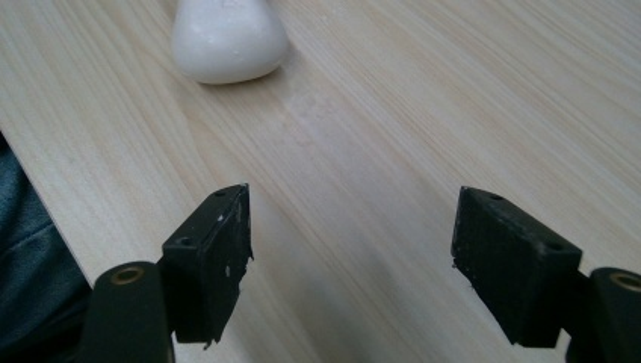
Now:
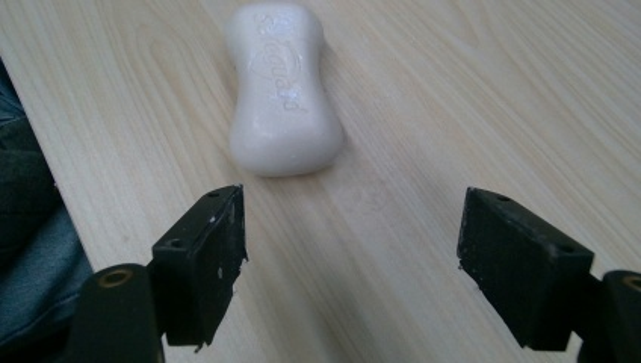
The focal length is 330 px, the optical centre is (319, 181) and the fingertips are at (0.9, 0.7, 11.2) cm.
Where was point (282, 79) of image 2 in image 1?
out of view
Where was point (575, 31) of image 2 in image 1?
out of view
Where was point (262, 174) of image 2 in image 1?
[206, 80]
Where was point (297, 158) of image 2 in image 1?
[239, 53]
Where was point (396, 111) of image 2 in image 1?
[343, 24]
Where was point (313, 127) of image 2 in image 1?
[252, 21]
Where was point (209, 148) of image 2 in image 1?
[155, 71]
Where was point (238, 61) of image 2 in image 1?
out of view
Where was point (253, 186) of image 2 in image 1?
[201, 99]
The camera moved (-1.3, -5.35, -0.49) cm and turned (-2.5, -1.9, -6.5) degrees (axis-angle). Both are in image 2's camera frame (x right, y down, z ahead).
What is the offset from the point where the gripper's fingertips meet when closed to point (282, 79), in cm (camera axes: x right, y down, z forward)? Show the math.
Same point in image 1: out of view, so can't triangulate
Depth by eye ≈ 14.9 cm
Right of the camera = (x - centre x) * depth / focal length = (282 - 319) * 14.9 / 330 = -1.7 cm
Down from the camera = (y - centre y) * depth / focal length = (79 - 181) * 14.9 / 330 = -4.6 cm
Offset = (right, down, depth) - fingertips = (-1.7, -4.6, 14.9) - (0.9, 0.7, 11.2) = (-2.6, -5.3, 3.7) cm
Is that point where the fingertips would close? no
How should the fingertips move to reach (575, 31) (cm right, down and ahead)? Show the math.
Same point in image 1: out of view, so can't triangulate
Depth by eye ≈ 21.3 cm
Right of the camera ≈ 16.7 cm
Down from the camera ≈ -9.8 cm
Offset = (right, down, depth) - fingertips = (16.7, -9.8, 21.3) - (0.9, 0.7, 11.2) = (15.8, -10.5, 10.1) cm
Is that point where the fingertips would close? no
